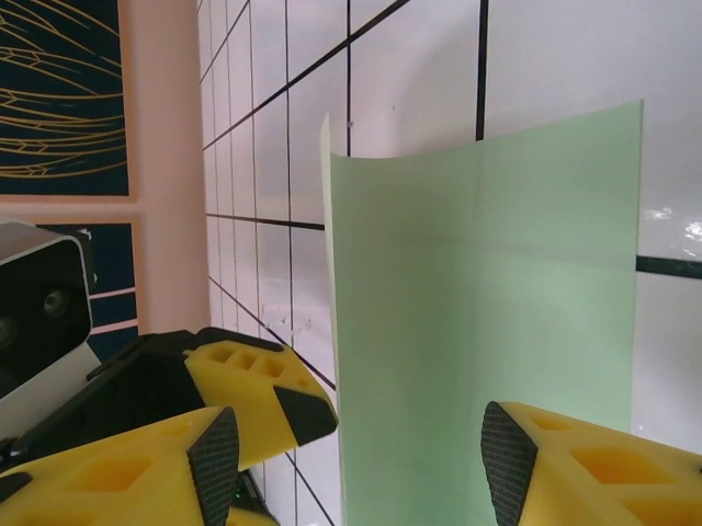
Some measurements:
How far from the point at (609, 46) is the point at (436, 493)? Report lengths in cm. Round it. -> 17
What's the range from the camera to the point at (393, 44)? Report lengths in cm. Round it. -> 19
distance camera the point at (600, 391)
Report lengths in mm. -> 114
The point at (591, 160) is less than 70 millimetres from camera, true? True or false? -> false
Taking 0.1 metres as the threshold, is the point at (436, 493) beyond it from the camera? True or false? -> true
